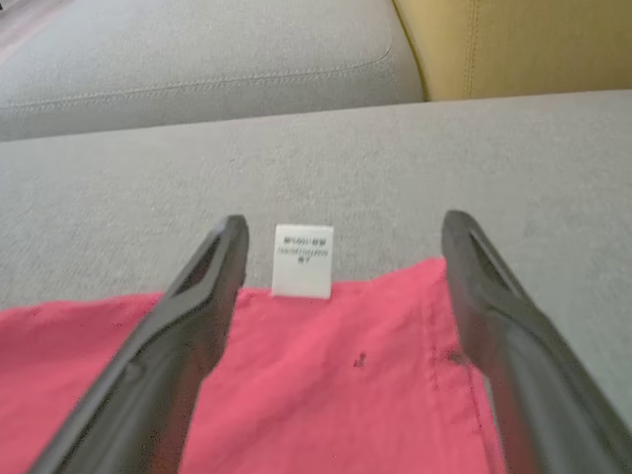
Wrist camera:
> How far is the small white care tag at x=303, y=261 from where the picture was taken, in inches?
about 8.4 inches
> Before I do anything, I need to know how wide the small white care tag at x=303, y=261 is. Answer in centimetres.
about 2.6 centimetres
